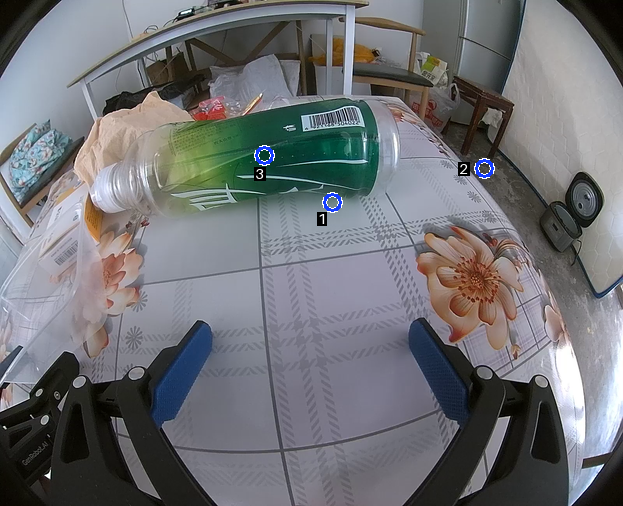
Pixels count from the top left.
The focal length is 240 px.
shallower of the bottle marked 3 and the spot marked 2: bottle marked 3
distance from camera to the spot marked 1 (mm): 169
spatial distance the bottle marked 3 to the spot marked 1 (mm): 64
